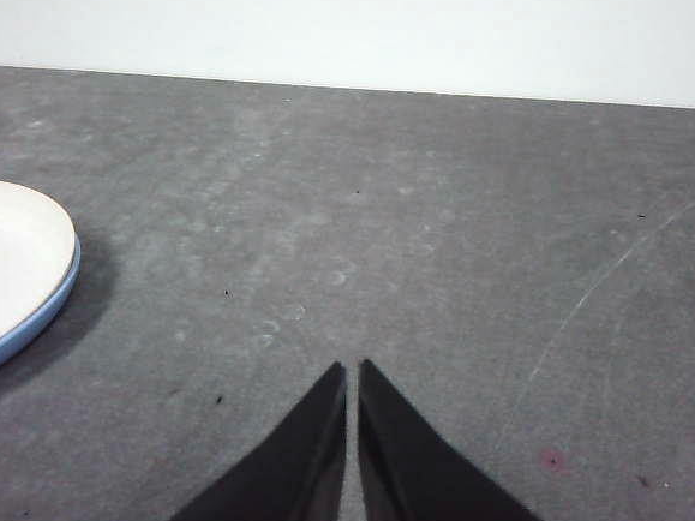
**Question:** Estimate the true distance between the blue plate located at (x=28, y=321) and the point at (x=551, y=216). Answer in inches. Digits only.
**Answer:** 14.3

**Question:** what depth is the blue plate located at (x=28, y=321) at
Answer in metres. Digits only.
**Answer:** 0.275

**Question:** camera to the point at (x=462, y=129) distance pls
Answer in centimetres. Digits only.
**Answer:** 58.8

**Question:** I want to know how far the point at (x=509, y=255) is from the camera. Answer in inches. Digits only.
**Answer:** 15.0

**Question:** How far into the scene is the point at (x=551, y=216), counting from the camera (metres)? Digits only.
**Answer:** 0.430

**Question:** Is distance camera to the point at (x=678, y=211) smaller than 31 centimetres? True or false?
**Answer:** false

